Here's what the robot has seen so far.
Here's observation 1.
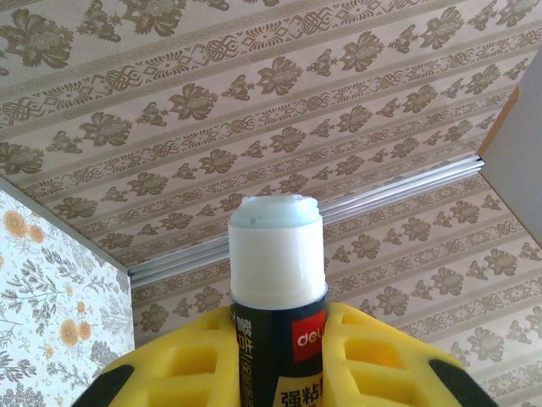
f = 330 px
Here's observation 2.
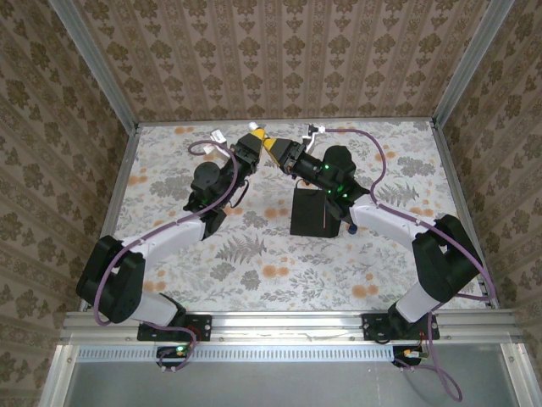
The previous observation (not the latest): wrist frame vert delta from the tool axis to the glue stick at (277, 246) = up: 3.1 cm
